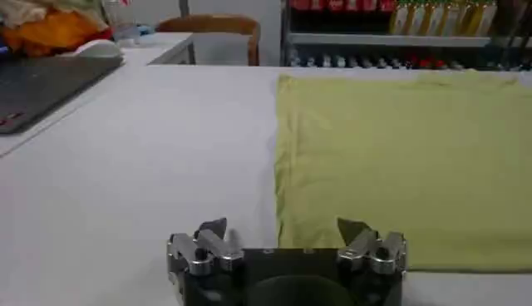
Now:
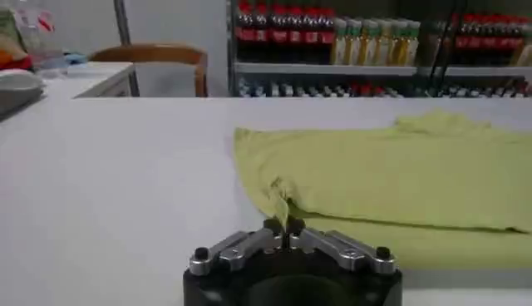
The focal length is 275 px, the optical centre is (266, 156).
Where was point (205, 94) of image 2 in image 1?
[257, 64]
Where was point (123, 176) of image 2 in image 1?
[190, 130]
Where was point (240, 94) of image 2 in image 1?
[291, 64]
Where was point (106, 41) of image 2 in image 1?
[168, 13]
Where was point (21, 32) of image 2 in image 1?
[104, 6]
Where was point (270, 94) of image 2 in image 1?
[321, 65]
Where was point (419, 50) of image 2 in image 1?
[496, 17]
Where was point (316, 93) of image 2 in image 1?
[370, 65]
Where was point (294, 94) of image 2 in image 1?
[346, 66]
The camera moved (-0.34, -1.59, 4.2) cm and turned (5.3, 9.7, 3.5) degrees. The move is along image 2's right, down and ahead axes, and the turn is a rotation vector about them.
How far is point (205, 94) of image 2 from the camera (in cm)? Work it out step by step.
In image 1: (257, 64)
Lens distortion: small
With the camera's turn undone = (257, 64) rotated by (-5.3, -9.7, -3.5) degrees = (206, 92)
Parallax in y = 92 - 94 = -2 px, too small to triangulate
Depth by eye ≈ 120.0 cm
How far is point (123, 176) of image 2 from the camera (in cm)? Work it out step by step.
In image 1: (190, 130)
Lens distortion: small
With the camera's turn undone = (190, 130) rotated by (-5.3, -9.7, -3.5) degrees = (137, 161)
Parallax in y = 161 - 176 = -15 px
Pixels from centre = 161 - 156 = 5 px
Depth = (focal length · move down - pixels from centre · move ahead) / parallax = (275 · (-1.59) - 5 · 4.2) / (-15) = (-437.25 - 21) / (-15) = -458.25 / (-15) = 30.6 cm
